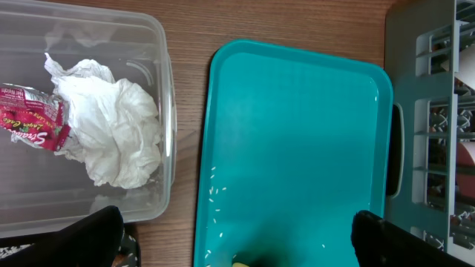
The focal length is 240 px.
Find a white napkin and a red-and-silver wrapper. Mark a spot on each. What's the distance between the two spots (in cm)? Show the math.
White napkin: pixel (118, 133), depth: about 27.5 cm
Red-and-silver wrapper: pixel (33, 122), depth: about 25.1 cm
Offset in the image plane: about 7.9 cm
Depth offset = 27.5 - 25.1 = 2.4 cm
Distance = sqrt(offset in the image plane^2 + depth offset^2) = sqrt(7.9^2 + 2.4^2) = 8.3 cm
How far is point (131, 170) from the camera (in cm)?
27.6
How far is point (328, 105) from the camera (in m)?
0.39
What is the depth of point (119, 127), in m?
0.28
